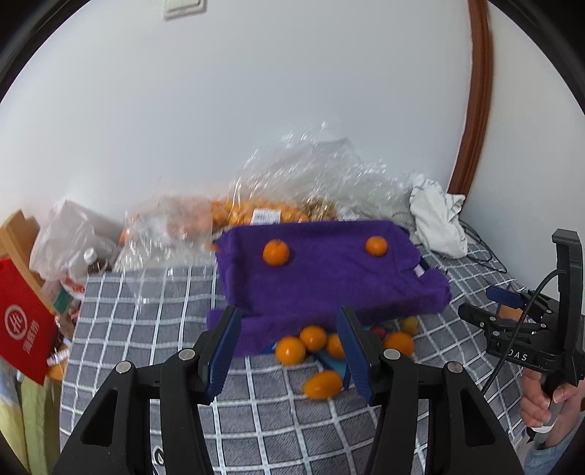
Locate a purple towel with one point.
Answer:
[329, 282]

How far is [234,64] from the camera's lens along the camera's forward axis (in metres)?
0.322

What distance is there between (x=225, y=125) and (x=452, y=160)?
68.0 cm

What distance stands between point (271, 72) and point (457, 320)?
0.575 meters

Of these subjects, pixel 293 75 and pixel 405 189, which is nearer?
pixel 293 75

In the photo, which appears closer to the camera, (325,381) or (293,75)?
(325,381)

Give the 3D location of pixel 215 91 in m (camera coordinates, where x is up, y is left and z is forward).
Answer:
(0.327, 0.146, 0.352)

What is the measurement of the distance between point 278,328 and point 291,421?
11.1 centimetres

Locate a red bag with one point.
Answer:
(22, 321)

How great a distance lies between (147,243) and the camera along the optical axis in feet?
1.095

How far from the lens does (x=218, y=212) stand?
18.19 inches

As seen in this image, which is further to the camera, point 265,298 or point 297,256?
point 297,256

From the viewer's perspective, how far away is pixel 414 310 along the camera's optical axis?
0.954 feet

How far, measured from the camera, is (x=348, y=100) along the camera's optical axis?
0.408 metres

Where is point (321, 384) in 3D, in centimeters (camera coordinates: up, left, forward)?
(-13.5, -3.4, 20.2)

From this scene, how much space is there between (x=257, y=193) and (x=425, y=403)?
18.65 inches

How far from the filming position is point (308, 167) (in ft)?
1.547

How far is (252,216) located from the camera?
1.480 feet

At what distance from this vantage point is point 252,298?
313 mm
